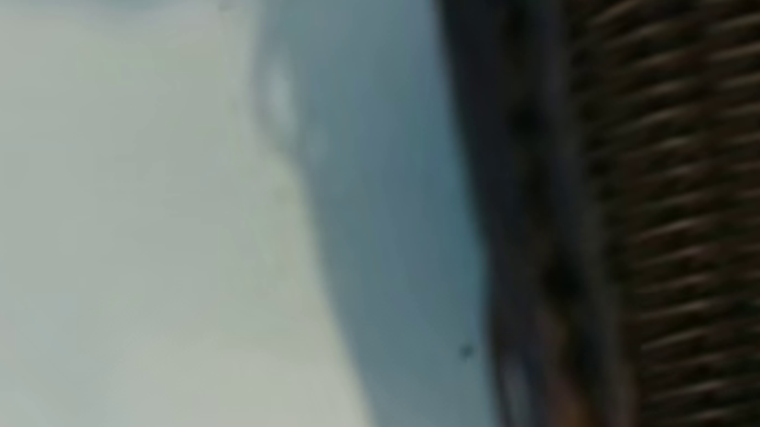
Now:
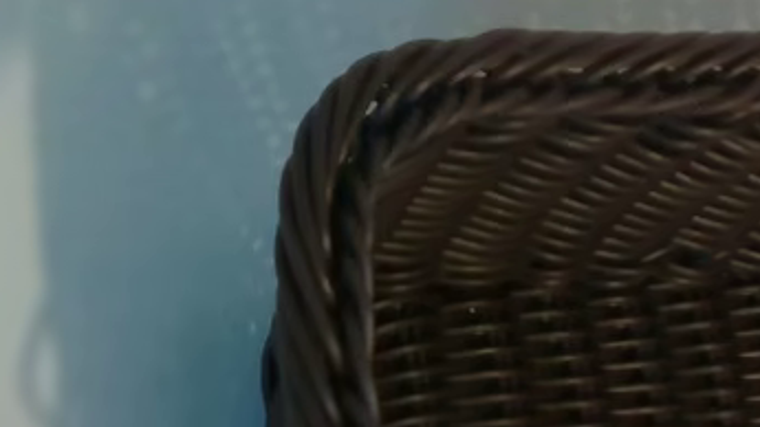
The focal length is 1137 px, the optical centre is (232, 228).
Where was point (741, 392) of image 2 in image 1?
out of view
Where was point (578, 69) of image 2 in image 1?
out of view
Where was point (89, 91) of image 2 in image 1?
out of view
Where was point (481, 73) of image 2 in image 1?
out of view
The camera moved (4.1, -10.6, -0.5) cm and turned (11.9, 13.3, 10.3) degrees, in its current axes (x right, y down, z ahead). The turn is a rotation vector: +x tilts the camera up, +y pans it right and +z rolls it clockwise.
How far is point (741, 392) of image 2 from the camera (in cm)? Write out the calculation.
In image 1: out of view, so can't triangulate
Estimated depth ≈ 39.7 cm
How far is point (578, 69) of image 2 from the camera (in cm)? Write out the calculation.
In image 1: out of view, so can't triangulate
Estimated depth ≈ 30.2 cm
